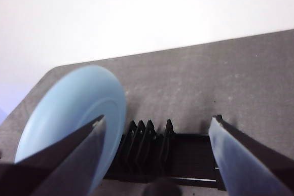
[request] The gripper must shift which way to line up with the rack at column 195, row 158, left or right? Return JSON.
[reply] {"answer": "right"}
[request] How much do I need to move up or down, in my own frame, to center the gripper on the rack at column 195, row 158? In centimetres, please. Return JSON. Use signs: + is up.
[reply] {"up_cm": -27.2}
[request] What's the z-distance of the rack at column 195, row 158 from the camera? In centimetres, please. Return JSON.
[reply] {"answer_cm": 49.4}
